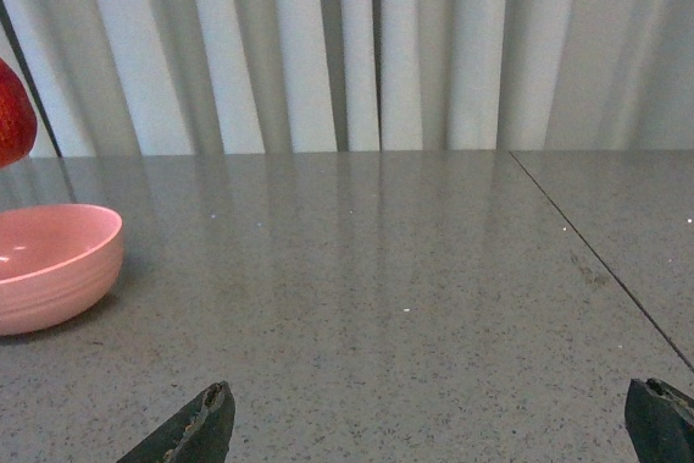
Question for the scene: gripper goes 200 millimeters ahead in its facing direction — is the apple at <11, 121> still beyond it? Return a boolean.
True

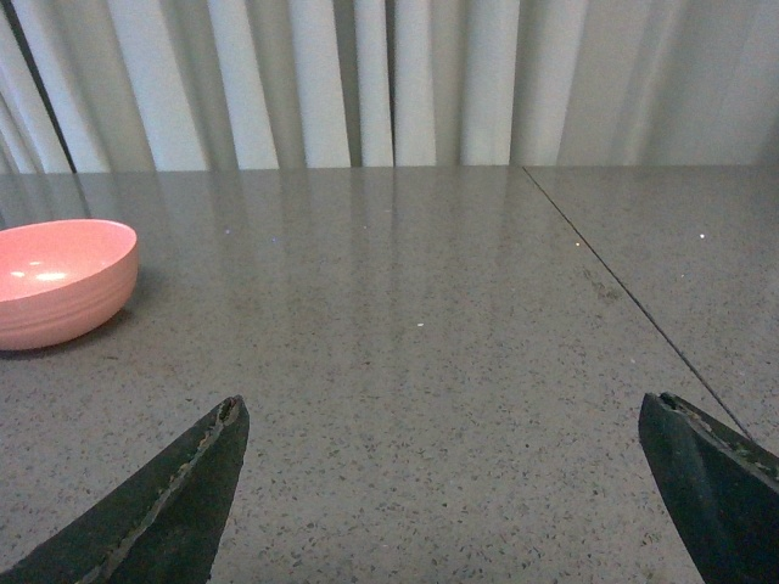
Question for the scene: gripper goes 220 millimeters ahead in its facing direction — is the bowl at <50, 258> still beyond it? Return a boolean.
True

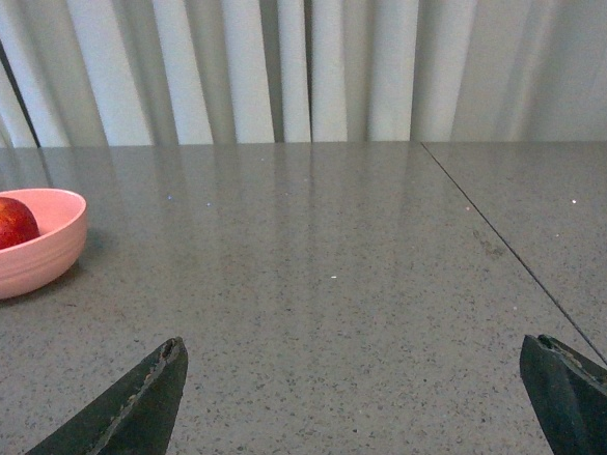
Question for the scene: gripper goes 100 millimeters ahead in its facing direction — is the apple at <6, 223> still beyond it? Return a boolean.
True

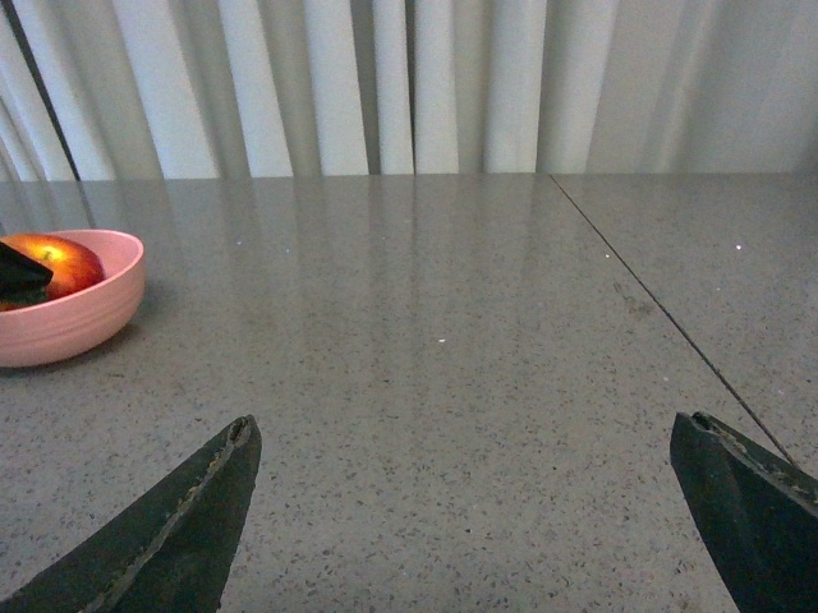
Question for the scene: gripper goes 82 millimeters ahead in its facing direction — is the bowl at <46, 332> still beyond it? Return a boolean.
True

